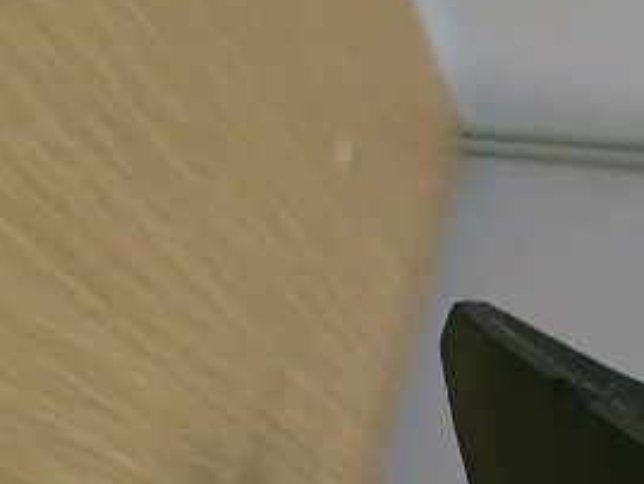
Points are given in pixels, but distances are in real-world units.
[request] Quick check: how far is pixel column 633, row 144 from pixel column 355, row 252? Answer in a sentence.
[reply] In the real scene, pixel column 633, row 144 and pixel column 355, row 252 are separated by 39.4 centimetres, point to point.
[request] Quick one: pixel column 355, row 252 nearer the lens than pixel column 302, row 37? Yes or no?
[reply] no
[request] Depth-wise, which is further back, pixel column 389, row 130 or pixel column 633, row 144? Answer in a sentence.
[reply] For pixel column 389, row 130 versus pixel column 633, row 144, the deeper object is pixel column 633, row 144.
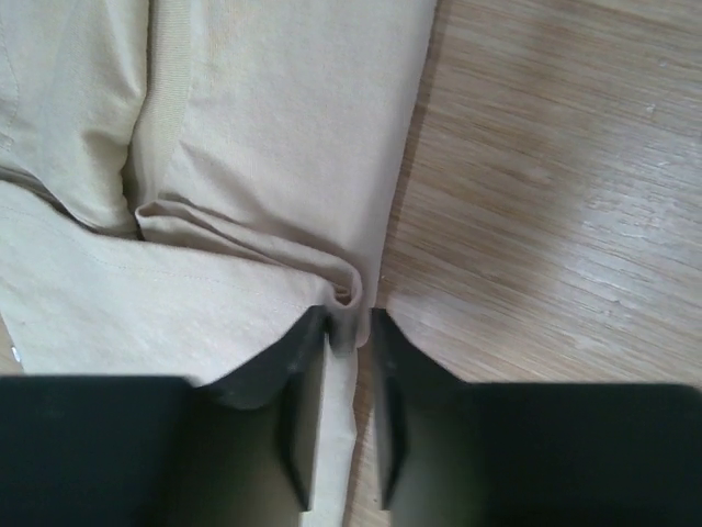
[request] Quick check: how far is pixel column 531, row 250 from pixel column 238, row 371? Answer in a sentence.
[reply] In the real scene, pixel column 531, row 250 and pixel column 238, row 371 are separated by 9.6 centimetres, point to point.
[request] Quick one: pixel column 531, row 250 nearer the lens than pixel column 260, row 270? Yes or no?
[reply] yes
[request] Depth-wise, which is further back, pixel column 238, row 371 or pixel column 638, row 123? Answer in a sentence.
[reply] For pixel column 238, row 371 versus pixel column 638, row 123, the deeper object is pixel column 638, row 123.
